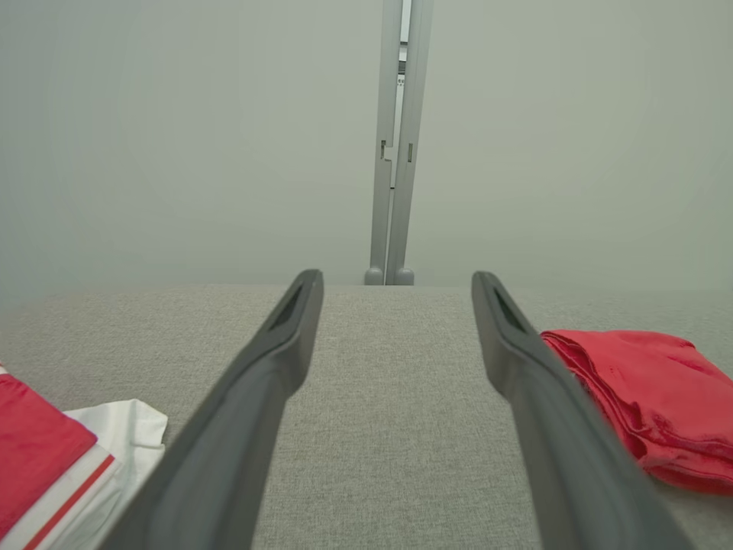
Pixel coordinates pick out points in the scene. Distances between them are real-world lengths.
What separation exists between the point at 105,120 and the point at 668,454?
32.83 inches

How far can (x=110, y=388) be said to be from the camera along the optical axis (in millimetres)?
295

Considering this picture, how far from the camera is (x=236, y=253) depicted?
76.2 cm

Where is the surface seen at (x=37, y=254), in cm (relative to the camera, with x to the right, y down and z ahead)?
(-63.3, -3.9, 72.3)

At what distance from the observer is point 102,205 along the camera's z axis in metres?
0.694

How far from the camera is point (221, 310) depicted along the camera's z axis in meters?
0.402

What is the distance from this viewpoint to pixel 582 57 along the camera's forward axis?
638mm

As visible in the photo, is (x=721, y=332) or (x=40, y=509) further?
(x=721, y=332)

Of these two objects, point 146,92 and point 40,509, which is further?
point 146,92

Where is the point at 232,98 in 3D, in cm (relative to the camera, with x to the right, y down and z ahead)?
(-22.9, -30.2, 63.3)

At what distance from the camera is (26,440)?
0.180 meters

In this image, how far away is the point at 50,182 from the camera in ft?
2.185

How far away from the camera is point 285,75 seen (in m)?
0.624

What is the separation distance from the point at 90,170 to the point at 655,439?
2.789 feet

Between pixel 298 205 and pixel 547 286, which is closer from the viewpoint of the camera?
pixel 298 205

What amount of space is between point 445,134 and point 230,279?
1.712 ft

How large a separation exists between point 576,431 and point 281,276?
2.495 ft

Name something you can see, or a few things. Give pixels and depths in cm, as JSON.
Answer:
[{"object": "garment", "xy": [675, 412], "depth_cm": 20.9}]
